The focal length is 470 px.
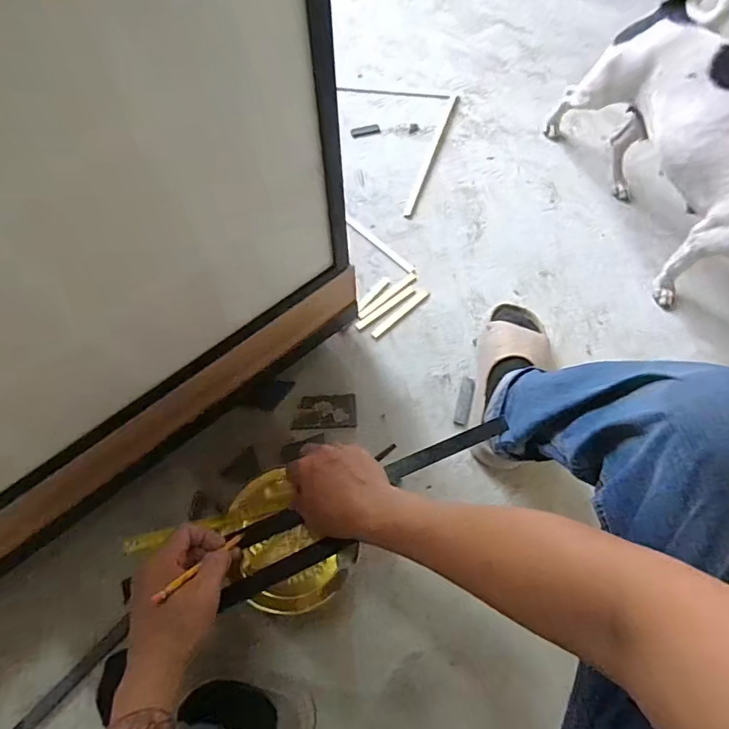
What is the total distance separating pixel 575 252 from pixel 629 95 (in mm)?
277

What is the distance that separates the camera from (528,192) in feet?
3.35

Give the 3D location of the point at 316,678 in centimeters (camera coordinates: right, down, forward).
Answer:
(-6.6, 43.6, 66.0)

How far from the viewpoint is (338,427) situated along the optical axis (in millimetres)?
812

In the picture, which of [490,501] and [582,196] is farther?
[582,196]

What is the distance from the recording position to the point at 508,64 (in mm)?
1180

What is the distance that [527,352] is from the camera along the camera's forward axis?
767 mm

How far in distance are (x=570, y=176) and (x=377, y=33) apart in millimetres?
635

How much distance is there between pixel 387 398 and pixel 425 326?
16.4 centimetres

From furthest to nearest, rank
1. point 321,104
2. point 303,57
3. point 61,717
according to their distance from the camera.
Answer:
point 61,717
point 321,104
point 303,57

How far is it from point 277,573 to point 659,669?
0.37 m

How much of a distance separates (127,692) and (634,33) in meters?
1.12

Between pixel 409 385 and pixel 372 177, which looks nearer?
pixel 409 385

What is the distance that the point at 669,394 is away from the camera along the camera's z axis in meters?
0.36

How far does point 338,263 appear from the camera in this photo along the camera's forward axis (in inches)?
26.89

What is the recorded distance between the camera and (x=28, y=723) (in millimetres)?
642

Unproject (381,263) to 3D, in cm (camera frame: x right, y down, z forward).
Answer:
(3.3, -20.0, 94.2)

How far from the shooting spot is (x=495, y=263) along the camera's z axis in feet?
3.11

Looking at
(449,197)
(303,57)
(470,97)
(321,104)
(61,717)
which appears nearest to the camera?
(303,57)

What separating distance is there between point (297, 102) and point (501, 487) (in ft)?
2.02

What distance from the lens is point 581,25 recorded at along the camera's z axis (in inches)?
50.47

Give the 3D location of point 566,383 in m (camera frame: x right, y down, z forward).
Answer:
(0.229, 0.022, 0.539)

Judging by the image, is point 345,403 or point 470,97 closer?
point 345,403
